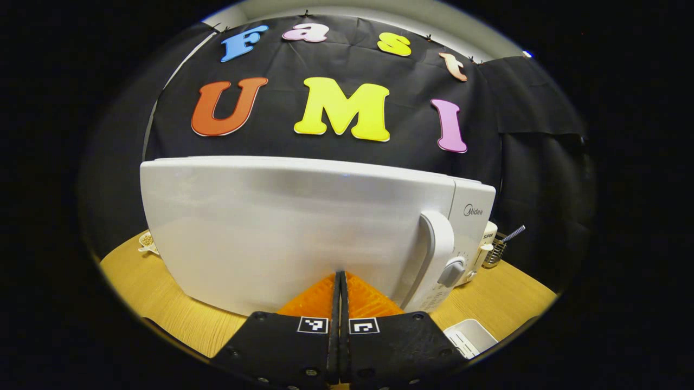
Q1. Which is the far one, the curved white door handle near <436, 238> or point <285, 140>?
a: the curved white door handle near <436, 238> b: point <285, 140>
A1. b

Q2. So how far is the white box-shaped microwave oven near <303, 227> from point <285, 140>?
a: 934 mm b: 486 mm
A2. b

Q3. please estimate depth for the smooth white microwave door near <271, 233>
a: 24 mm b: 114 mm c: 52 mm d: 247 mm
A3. b

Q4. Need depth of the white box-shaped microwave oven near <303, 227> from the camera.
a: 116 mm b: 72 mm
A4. a

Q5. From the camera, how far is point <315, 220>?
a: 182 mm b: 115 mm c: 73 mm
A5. b

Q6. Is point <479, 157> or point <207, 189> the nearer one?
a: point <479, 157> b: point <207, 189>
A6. b

